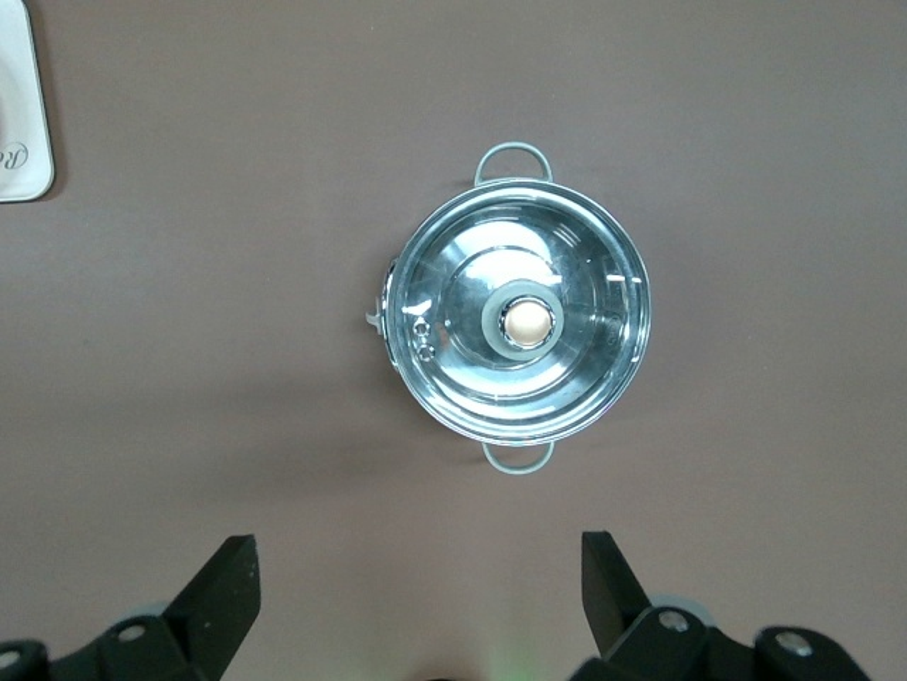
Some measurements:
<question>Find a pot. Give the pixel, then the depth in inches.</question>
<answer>(520, 328), 17.6in</answer>
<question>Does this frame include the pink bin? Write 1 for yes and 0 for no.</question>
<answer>0</answer>
